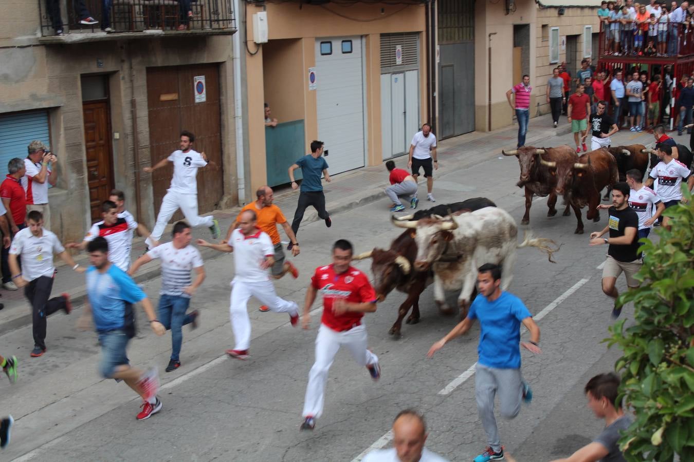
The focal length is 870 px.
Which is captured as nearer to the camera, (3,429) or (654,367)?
(654,367)

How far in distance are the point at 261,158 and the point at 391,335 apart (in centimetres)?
820

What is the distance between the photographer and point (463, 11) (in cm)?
2514

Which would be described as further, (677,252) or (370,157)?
(370,157)

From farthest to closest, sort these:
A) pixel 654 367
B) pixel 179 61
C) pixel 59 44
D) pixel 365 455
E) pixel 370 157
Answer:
pixel 370 157, pixel 179 61, pixel 59 44, pixel 365 455, pixel 654 367

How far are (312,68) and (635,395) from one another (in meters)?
15.1

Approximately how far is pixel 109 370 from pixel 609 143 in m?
12.9

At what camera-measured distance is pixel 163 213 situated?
43.5 ft

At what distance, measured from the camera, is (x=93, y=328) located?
27.7ft

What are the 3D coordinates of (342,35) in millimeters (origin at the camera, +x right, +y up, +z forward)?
(-110, 4403, 19516)

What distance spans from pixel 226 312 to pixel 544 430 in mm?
5048

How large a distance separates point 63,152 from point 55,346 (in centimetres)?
415

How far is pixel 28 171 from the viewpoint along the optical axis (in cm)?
1208

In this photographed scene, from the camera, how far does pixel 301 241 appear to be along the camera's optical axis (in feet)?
48.3

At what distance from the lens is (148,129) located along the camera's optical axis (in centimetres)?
1492

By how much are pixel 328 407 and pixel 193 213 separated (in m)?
5.92

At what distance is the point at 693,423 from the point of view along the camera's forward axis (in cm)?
408

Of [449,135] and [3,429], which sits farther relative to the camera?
[449,135]

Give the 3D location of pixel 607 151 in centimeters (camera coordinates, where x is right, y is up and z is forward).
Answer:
(463, 141, 1539)

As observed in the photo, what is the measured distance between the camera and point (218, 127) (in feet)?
54.9

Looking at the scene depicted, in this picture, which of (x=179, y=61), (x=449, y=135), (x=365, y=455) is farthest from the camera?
(x=449, y=135)

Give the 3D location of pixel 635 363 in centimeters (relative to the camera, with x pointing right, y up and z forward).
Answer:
(149, -69, 449)

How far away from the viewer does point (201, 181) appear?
16391 mm
